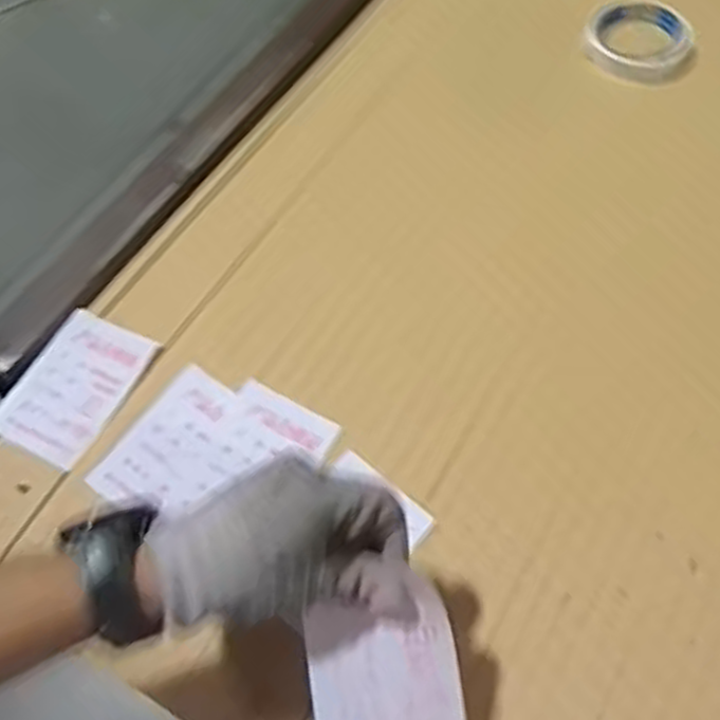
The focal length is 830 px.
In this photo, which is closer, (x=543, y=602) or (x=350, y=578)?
(x=350, y=578)

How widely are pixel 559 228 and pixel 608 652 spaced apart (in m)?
0.308

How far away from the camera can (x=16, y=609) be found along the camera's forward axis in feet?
1.229

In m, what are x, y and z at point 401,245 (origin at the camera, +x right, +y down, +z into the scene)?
(0.032, -0.089, 0.634)

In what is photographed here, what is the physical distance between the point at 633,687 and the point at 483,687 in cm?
8.5

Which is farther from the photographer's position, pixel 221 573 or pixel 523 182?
pixel 523 182

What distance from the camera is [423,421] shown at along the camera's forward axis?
56.1 centimetres

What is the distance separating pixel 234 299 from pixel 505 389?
0.695 feet

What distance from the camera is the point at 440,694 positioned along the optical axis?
16.96 inches

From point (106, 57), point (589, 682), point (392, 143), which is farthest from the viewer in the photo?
point (106, 57)

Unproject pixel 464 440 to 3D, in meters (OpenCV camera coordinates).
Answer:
(0.071, 0.054, 0.554)

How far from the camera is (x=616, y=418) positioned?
21.88 inches

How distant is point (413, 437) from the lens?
556 millimetres

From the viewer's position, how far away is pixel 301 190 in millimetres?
669

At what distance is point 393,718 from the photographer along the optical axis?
43.0cm

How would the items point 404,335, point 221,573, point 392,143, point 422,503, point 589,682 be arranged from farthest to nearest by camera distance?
point 392,143 → point 404,335 → point 422,503 → point 589,682 → point 221,573

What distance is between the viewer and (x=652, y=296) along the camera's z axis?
59.8 cm

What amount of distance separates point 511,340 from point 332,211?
18.1cm

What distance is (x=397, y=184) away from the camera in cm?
66.1

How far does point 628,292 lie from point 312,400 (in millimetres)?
246

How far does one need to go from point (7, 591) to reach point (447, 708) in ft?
0.720

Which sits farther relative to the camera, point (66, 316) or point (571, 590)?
point (66, 316)

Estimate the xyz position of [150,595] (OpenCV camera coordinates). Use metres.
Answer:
(-0.090, 0.102, 0.372)
